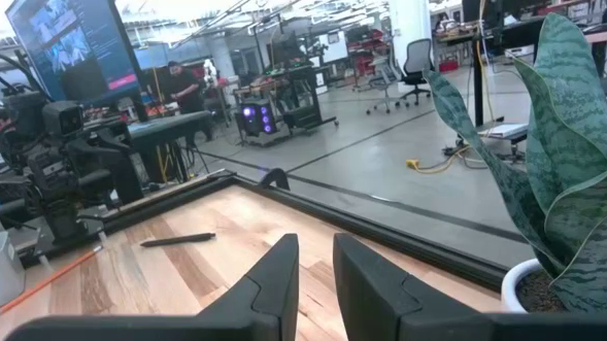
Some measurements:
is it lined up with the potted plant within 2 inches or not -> nope
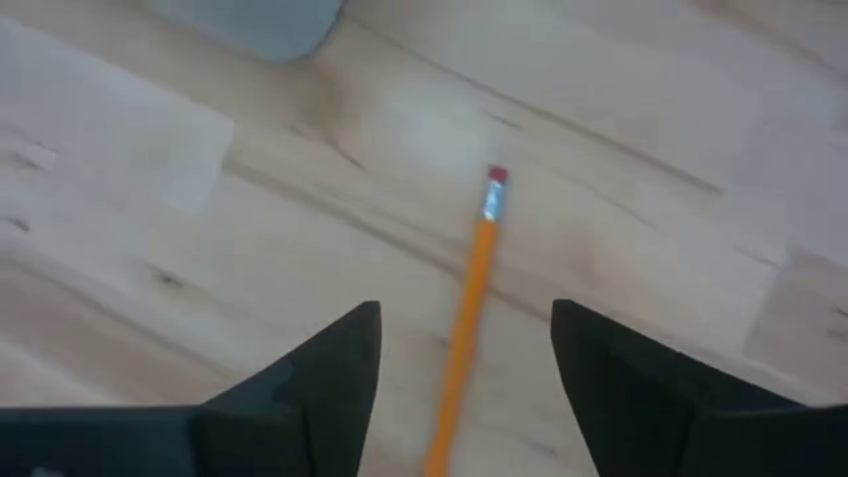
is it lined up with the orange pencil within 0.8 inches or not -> nope
